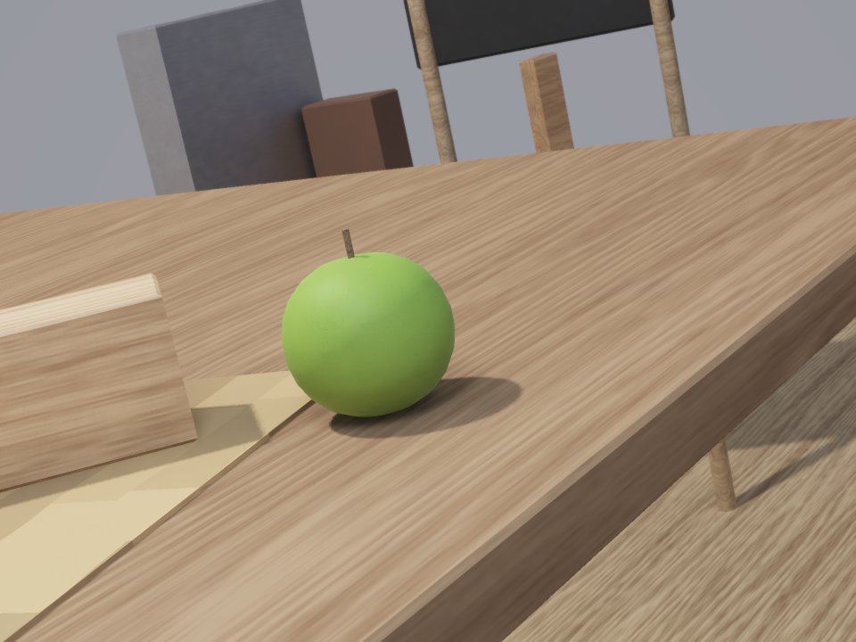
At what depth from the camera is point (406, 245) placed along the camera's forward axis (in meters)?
0.850

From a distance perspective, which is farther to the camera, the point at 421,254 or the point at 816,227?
the point at 421,254

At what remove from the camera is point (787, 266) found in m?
0.630

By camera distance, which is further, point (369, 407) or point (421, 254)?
point (421, 254)

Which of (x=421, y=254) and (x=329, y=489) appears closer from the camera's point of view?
(x=329, y=489)

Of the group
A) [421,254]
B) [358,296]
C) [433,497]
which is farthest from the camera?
[421,254]

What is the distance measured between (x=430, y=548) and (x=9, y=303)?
0.588 meters

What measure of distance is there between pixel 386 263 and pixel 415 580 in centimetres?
16.0

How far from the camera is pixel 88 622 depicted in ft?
1.353

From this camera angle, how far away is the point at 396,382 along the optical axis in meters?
0.520

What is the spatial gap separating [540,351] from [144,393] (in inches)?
5.84

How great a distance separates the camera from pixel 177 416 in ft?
1.802

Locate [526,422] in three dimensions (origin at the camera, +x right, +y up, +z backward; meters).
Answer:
(0.032, -0.033, -0.502)

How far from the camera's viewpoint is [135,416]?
0.546 m

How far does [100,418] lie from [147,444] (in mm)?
19

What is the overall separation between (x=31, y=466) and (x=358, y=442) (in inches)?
4.69

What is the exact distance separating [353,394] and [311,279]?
43 mm

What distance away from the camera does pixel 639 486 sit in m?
0.477

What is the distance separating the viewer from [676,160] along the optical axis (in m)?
0.940

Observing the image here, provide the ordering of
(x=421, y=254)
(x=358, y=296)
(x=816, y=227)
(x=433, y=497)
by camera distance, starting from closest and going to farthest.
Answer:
(x=433, y=497), (x=358, y=296), (x=816, y=227), (x=421, y=254)

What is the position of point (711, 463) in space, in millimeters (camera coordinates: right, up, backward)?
(402, -202, -2183)

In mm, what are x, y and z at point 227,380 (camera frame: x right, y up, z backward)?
(-82, -24, -631)

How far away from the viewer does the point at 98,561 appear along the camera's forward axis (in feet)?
1.484
